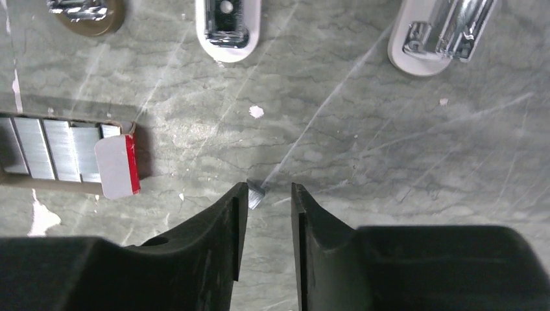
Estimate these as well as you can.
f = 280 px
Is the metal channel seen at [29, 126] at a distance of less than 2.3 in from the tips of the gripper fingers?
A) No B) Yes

A

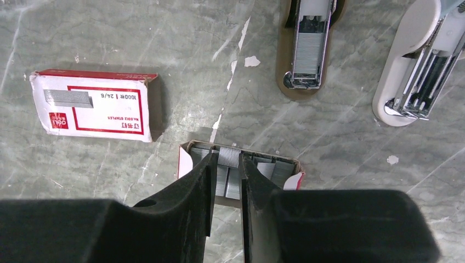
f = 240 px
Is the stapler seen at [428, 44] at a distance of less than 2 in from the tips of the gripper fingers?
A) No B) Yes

A

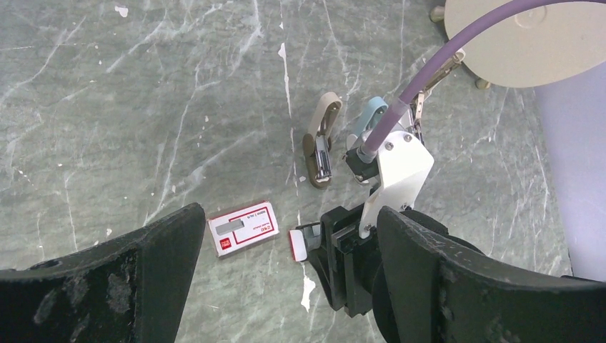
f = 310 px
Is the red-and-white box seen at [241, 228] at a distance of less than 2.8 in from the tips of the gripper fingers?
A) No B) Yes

A

